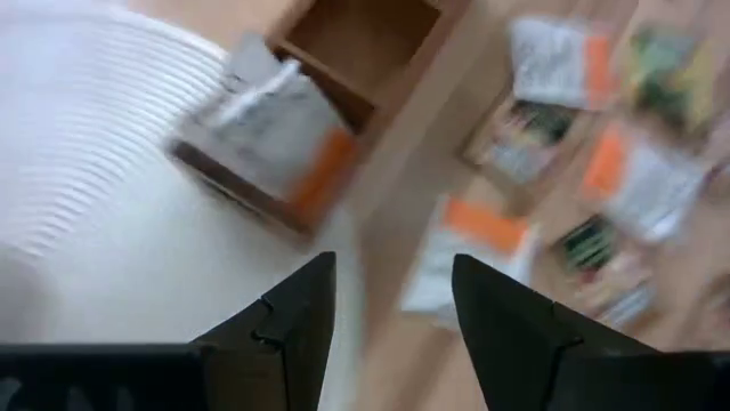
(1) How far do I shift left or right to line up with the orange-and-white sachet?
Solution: 5.4 cm to the left
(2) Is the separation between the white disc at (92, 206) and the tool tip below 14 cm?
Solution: no
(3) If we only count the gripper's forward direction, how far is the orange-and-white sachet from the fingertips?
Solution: 8.0 cm
